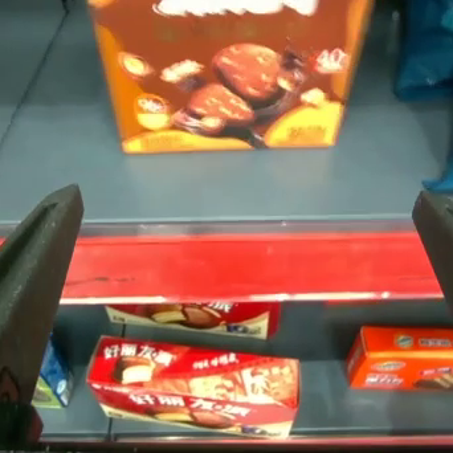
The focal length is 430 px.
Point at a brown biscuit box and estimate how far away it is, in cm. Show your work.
Position in the image: (229, 49)
Opposite edges: (103, 64), (355, 64)
Size in the image = 355 − 103 = 252 px
True size ≈ 13.0 cm
Depth = focal length × true size / size in the image = 430 × 13.0 / 252 = 22.2 cm
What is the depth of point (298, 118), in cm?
25.1
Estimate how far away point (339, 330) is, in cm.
61.9
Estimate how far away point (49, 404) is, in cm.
56.4
